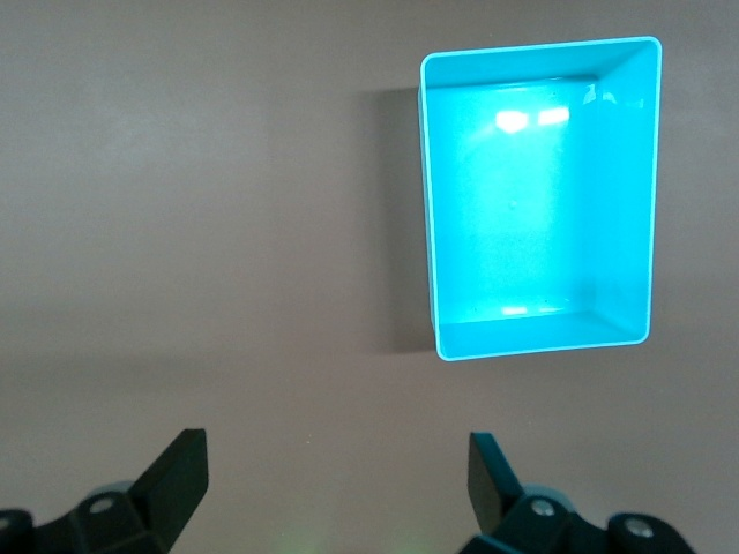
From where the picture was taken, the spot at (270, 189) is about 22 in away.
In camera coordinates, the spot at (8, 144) has a depth of 21 in.
Straight-line distance, the bin near (544, 339) to the spot at (8, 144): 27 in.
Looking through the camera, the bin near (544, 339) is about 21 in away.
The spot at (363, 202) and the spot at (270, 189) sit about 5 in from each other.
